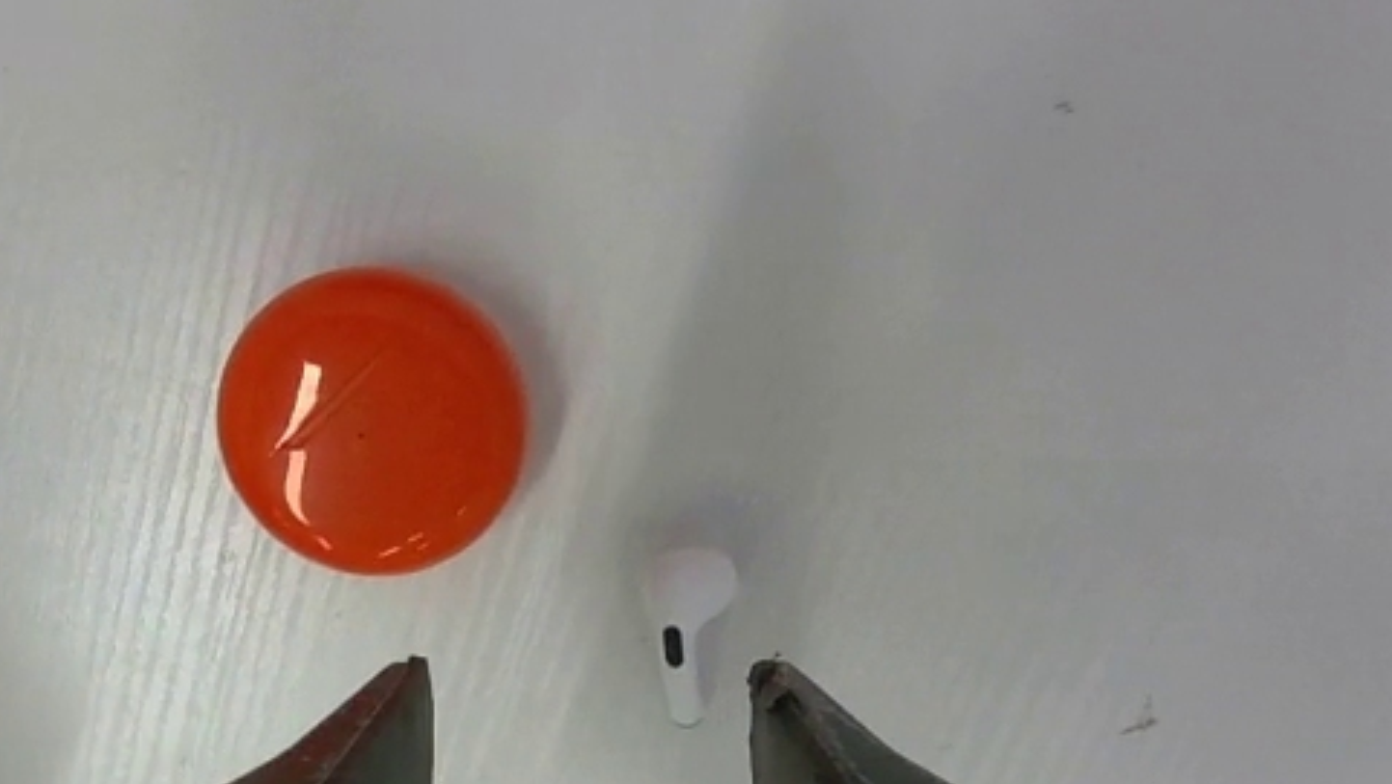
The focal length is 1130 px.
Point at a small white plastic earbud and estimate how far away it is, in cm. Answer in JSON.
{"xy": [693, 582], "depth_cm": 19.8}
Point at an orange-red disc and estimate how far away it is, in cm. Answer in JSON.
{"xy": [368, 392], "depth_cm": 17.2}
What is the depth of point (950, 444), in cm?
19.2
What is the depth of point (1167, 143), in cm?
18.0
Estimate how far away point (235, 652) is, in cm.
20.4
